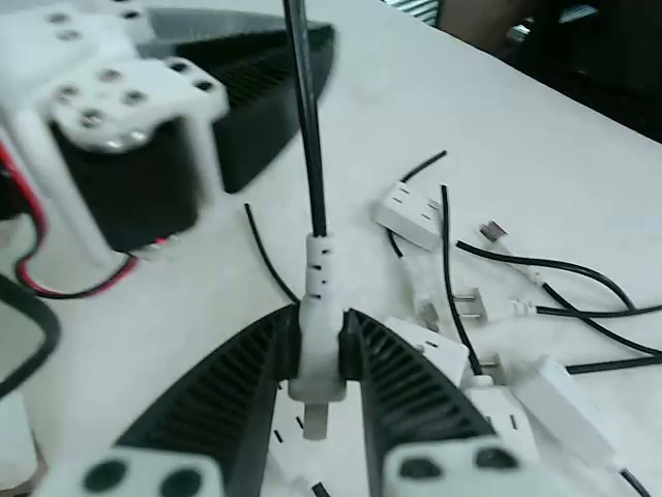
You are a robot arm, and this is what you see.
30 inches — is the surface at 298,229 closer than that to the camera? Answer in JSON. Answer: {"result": true}
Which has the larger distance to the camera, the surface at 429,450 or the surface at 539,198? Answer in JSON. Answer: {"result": "surface at 539,198"}
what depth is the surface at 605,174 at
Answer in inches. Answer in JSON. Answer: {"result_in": 15.4}
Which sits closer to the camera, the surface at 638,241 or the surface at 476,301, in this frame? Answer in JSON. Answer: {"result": "surface at 476,301"}
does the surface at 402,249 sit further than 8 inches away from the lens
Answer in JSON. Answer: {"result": true}
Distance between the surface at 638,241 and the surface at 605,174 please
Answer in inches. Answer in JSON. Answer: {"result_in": 2.8}
